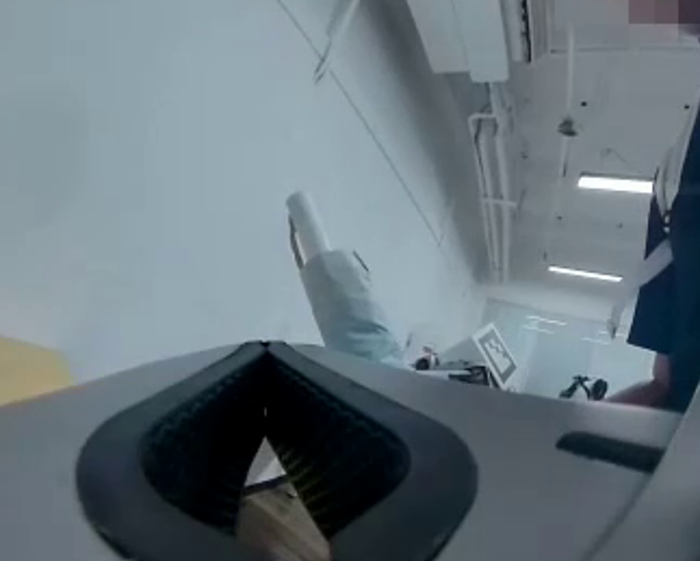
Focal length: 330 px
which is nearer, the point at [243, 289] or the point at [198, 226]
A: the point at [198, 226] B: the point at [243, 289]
A
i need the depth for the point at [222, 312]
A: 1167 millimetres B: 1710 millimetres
A
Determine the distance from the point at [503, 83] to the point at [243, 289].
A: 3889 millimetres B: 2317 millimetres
B
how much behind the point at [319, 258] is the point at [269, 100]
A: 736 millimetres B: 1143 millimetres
A
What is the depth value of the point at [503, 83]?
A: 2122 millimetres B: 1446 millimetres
A
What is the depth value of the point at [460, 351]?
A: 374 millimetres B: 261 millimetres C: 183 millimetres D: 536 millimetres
A
